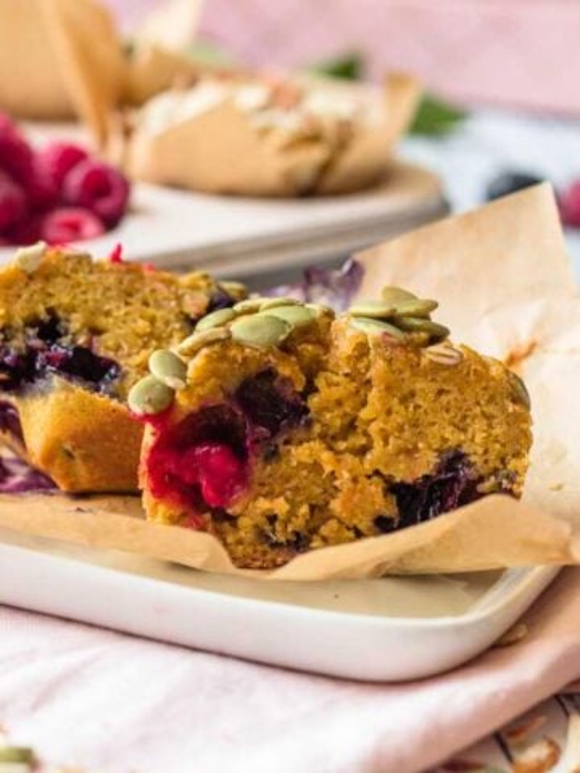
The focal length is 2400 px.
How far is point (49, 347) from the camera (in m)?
0.46
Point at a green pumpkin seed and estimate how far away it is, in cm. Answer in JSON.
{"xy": [260, 330], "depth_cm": 41.6}
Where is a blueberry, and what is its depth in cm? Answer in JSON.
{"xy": [435, 491], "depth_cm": 41.9}
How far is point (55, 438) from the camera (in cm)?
44.5
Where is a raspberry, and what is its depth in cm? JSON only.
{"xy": [97, 190], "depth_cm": 66.0}
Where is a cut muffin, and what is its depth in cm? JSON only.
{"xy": [326, 427], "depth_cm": 41.8}
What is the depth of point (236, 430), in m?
0.41
